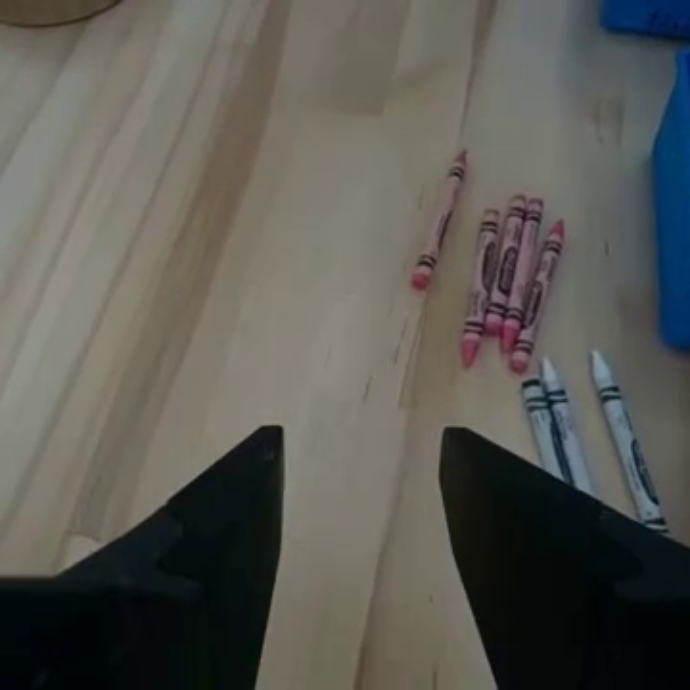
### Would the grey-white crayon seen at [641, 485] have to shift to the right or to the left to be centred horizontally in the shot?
left

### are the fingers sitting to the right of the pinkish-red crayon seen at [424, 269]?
no

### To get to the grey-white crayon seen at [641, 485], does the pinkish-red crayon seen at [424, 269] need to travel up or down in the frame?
down

